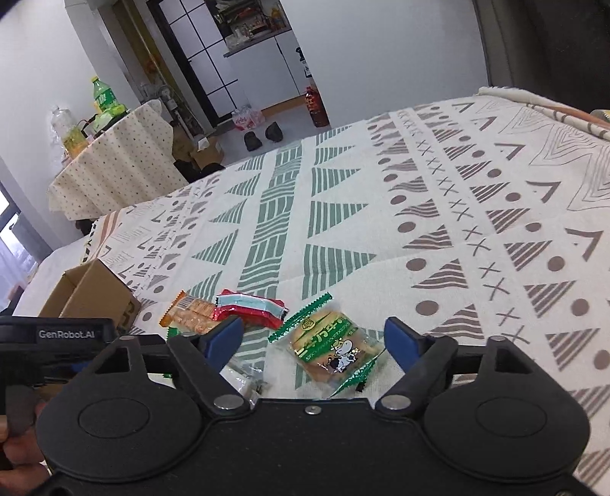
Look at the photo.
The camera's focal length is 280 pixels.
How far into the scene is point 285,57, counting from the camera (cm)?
212.5
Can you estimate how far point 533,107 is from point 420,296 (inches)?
15.7
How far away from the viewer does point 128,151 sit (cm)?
78.0
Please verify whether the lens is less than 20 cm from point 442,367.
Yes.
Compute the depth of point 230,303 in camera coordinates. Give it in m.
0.250
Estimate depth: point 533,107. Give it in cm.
31.7
